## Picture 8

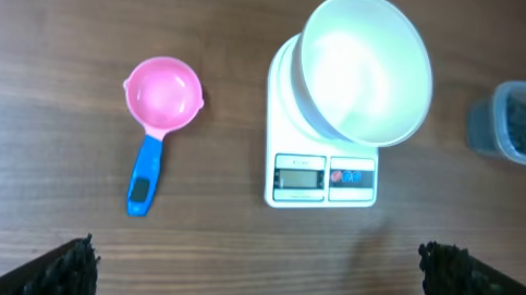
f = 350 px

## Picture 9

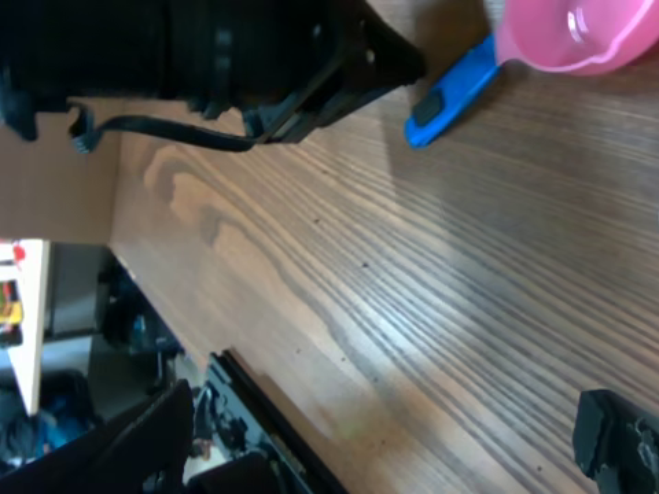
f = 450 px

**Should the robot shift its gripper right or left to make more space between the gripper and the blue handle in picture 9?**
left

